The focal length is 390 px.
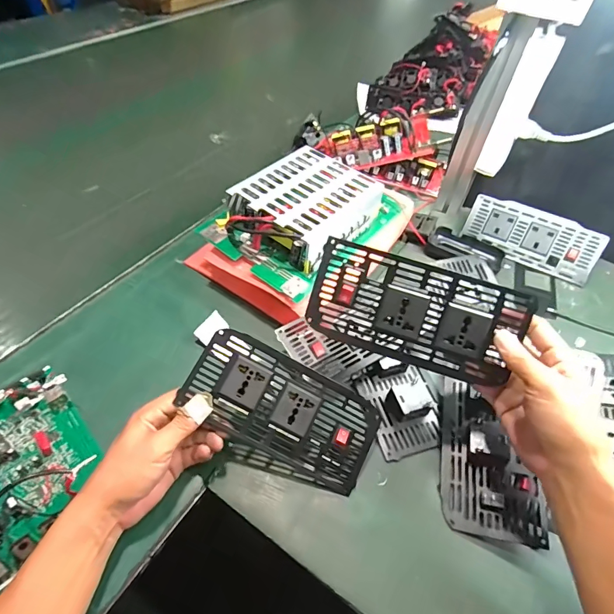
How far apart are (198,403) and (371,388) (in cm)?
19.5

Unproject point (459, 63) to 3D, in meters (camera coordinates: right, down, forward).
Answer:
(0.362, -0.577, 0.926)

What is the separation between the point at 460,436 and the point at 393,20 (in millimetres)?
2682

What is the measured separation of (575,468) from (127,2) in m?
1.638

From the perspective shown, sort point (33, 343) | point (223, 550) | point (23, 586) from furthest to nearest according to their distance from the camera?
1. point (223, 550)
2. point (33, 343)
3. point (23, 586)

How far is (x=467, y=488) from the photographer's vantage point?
0.379 m

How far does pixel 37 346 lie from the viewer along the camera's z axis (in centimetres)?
45.6

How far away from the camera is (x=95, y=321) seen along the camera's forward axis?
47.6 cm

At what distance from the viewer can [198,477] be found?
386 mm

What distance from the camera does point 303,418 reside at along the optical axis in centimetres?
38.4

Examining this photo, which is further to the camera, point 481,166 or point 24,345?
point 481,166

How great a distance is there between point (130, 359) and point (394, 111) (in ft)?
1.910

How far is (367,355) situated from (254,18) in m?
1.769

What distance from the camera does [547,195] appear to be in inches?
24.03

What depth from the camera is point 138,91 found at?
157.7 cm

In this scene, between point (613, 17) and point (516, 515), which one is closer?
point (516, 515)

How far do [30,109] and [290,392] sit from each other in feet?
4.356

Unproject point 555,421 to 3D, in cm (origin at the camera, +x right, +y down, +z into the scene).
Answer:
(17.8, 8.2, 28.0)

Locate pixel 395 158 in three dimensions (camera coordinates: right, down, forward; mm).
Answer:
(155, -260, 683)

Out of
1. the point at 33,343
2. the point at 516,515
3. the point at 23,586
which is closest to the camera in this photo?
the point at 23,586

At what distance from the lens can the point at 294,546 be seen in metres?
0.357

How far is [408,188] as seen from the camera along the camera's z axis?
2.332 ft

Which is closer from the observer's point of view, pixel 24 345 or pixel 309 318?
pixel 309 318
